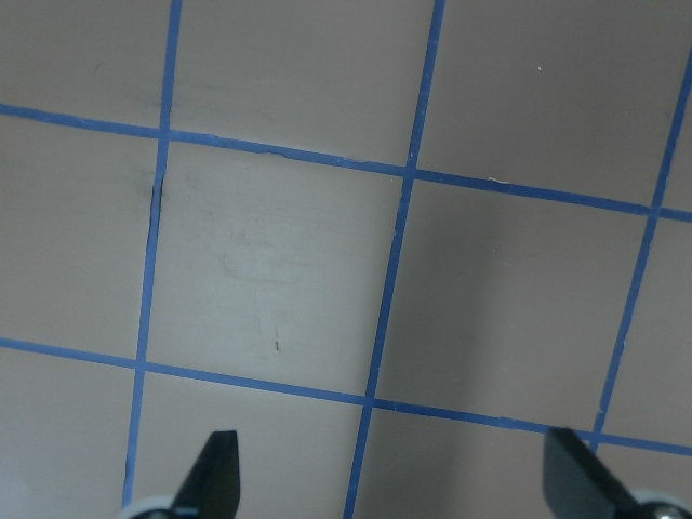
pixel (425, 247) depth from viewpoint: 49 centimetres
pixel (7, 325) depth from viewpoint: 52 centimetres
real distance pixel (356, 76) to pixel (425, 247): 18 centimetres
farther one between pixel (214, 458) and pixel (356, 76): Pixel (356, 76)
pixel (647, 202) depth (from camera): 48 centimetres
pixel (491, 284) to pixel (7, 325) dist: 50 centimetres
